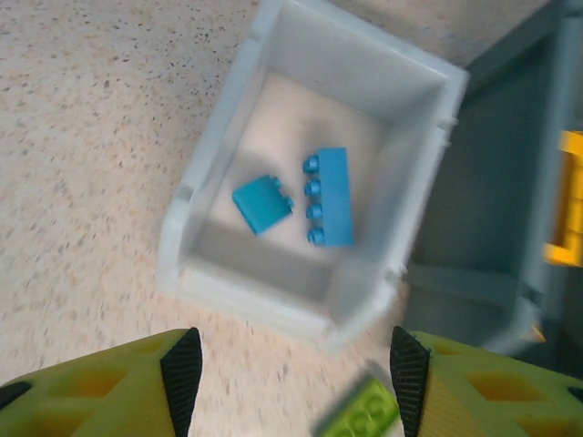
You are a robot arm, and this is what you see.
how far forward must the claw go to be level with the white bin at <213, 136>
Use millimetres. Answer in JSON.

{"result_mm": 106}

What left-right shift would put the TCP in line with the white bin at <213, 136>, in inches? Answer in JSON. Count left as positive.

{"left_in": 1.6}

